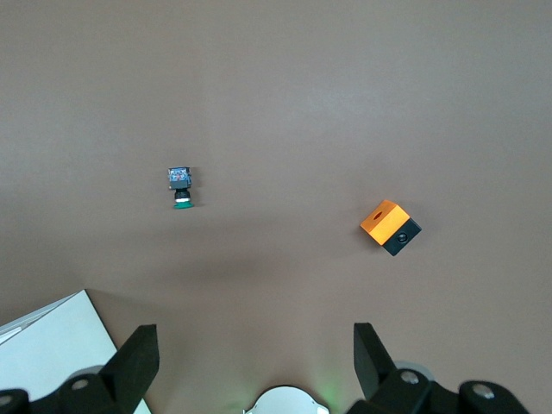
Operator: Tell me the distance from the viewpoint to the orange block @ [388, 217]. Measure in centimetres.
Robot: I'd say 59 cm.
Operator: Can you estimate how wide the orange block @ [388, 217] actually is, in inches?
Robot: Approximately 3 in.
